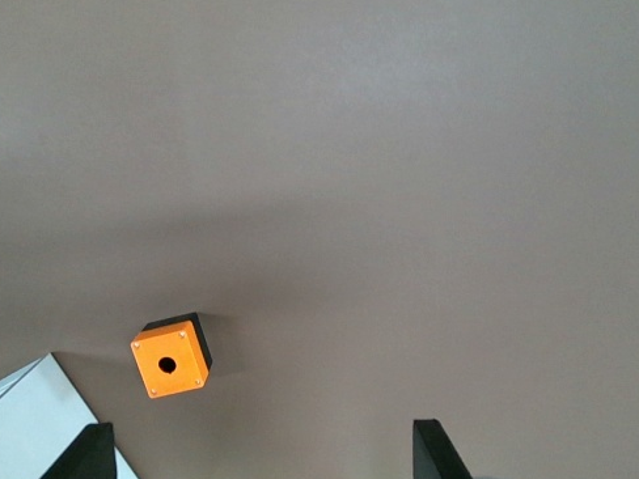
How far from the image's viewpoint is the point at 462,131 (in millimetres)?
616

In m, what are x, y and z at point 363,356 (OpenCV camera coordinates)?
(0.058, 0.157, 0.679)

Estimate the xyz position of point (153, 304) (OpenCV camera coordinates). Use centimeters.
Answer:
(-21.9, 8.6, 65.8)

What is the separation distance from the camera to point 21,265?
644 mm

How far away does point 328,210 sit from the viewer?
0.635m

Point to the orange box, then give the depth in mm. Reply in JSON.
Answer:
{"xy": [170, 359], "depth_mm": 622}

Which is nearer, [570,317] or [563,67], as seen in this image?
[563,67]

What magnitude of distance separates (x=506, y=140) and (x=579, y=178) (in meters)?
0.104

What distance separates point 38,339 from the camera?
66.7 centimetres

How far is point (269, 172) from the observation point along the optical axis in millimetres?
623

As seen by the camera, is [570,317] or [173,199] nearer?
[173,199]

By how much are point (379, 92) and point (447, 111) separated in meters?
0.085

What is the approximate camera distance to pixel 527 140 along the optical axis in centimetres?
61.9

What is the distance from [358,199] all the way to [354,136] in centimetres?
7.7

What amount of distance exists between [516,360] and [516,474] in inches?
6.98

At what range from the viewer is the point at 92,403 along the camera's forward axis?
68.7 cm

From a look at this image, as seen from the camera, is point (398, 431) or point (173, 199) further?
point (398, 431)

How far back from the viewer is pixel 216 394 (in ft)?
2.262
